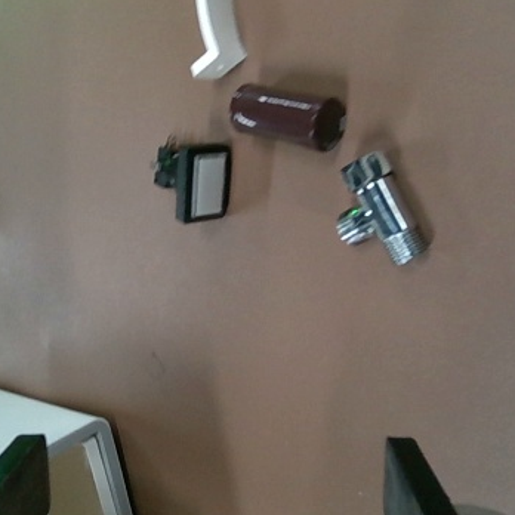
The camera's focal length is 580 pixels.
Depth estimate for the metal fitting at <384, 215>, please. Roughly is fine. 290 mm.
How much should the hand move in the plane at right angles to the fingers to point right at the metal fitting at <384, 215>? Roughly is fine. Right by 77 mm / up by 69 mm.
